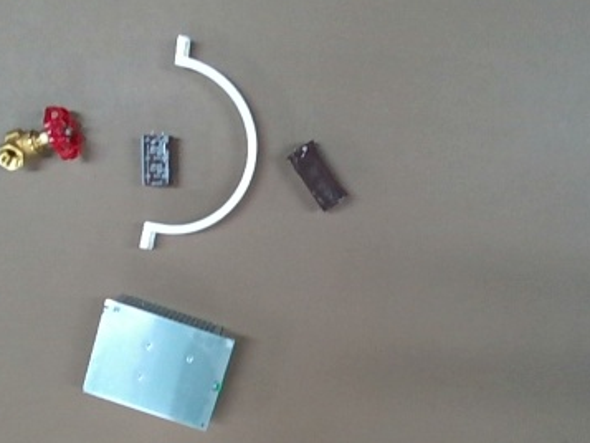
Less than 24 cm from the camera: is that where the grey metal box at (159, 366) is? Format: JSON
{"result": false}
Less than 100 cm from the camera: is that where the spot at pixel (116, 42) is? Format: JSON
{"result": true}
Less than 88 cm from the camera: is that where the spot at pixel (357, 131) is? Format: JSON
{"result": true}
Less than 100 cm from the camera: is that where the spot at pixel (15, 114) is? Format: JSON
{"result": true}
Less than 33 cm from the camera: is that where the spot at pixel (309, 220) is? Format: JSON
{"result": false}
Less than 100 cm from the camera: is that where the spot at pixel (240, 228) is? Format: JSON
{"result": true}
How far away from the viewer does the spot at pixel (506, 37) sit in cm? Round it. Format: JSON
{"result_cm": 61}
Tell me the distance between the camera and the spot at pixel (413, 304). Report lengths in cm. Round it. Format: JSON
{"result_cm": 64}
